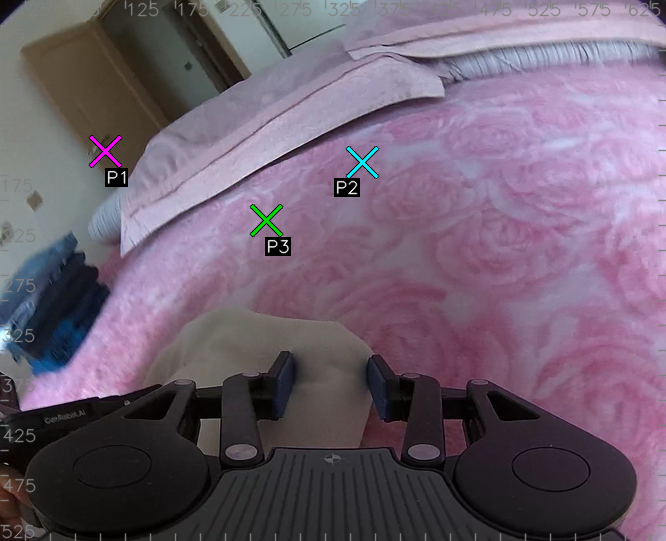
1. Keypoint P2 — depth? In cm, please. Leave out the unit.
39.3
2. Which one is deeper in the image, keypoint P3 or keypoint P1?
keypoint P1
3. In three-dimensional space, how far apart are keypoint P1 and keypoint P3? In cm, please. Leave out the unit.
184.4
